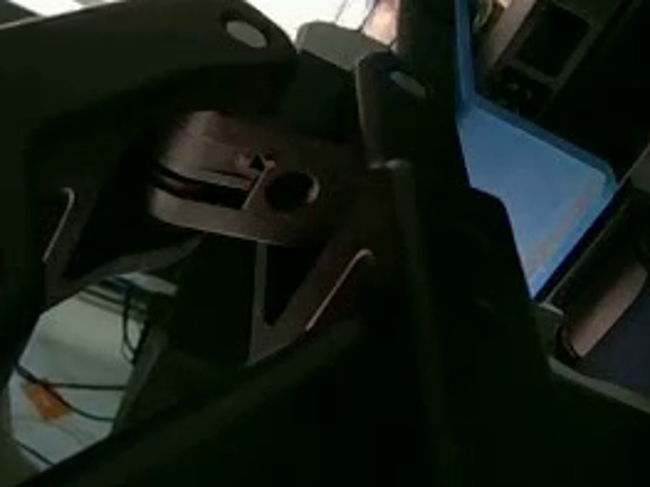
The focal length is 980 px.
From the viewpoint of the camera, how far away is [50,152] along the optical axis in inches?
3.55

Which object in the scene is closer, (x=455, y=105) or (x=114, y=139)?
(x=114, y=139)

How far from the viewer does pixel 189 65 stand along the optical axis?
103 mm

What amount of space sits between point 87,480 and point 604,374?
0.247 feet

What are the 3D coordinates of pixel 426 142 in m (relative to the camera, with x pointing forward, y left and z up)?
(0.109, -0.011, 0.011)

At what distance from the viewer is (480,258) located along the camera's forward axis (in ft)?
0.306

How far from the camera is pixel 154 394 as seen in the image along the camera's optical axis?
128.9 centimetres

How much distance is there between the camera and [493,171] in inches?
5.06

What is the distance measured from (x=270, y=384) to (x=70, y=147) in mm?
30

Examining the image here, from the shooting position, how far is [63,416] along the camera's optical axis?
5.380 ft

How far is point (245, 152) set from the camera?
110mm

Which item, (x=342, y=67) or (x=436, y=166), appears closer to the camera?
(x=436, y=166)

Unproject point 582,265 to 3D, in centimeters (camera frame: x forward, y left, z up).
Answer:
(13.7, -3.7, -0.3)

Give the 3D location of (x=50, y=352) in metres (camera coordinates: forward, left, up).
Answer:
(1.561, 0.411, -0.161)

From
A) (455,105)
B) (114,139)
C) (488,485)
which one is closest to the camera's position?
(488,485)

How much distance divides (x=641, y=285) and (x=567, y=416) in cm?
4.3

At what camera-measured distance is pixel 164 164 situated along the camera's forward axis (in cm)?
10.8

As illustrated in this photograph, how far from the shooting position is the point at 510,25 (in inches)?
5.23

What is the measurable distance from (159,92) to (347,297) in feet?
0.091

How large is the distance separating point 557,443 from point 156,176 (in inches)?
2.07

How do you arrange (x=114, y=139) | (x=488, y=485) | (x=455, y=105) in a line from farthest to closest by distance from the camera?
(x=455, y=105), (x=114, y=139), (x=488, y=485)

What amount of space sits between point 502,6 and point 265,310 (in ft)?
0.198
